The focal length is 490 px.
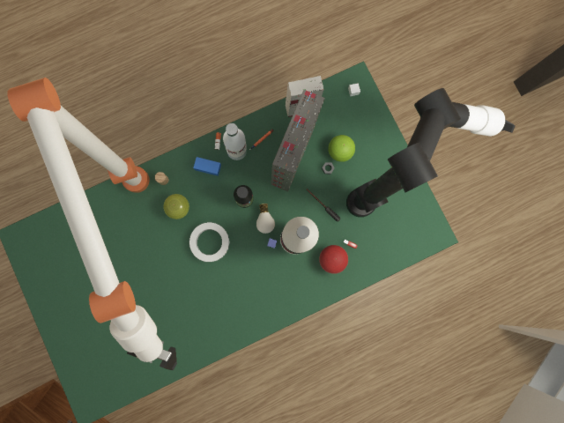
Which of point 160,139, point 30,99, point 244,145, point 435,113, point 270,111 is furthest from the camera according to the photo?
point 160,139

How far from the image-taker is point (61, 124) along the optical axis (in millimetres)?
886

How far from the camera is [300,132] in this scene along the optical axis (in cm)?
116.9

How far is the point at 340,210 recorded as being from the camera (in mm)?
1452

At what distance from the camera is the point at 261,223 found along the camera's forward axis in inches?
54.66

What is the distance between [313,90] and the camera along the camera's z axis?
4.258 ft

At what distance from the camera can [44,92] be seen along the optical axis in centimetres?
78.8

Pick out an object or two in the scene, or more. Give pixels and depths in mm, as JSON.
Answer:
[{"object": "bulb", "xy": [264, 219], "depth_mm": 1389}, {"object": "block", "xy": [207, 166], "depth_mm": 1421}, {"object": "bottle", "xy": [243, 196], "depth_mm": 1310}]

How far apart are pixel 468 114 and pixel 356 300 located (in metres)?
1.261

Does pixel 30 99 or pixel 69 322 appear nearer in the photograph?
pixel 30 99

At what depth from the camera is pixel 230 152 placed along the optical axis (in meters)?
1.364

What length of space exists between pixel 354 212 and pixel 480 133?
1.472 ft

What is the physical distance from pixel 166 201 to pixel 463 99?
59.90 inches

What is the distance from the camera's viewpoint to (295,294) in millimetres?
1419

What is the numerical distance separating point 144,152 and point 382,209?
1186mm

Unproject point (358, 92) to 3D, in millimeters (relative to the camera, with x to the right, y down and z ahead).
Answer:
(230, -357, 1475)

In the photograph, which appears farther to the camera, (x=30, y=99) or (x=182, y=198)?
(x=182, y=198)

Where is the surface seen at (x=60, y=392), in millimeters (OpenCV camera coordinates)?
(-934, 764, 2024)
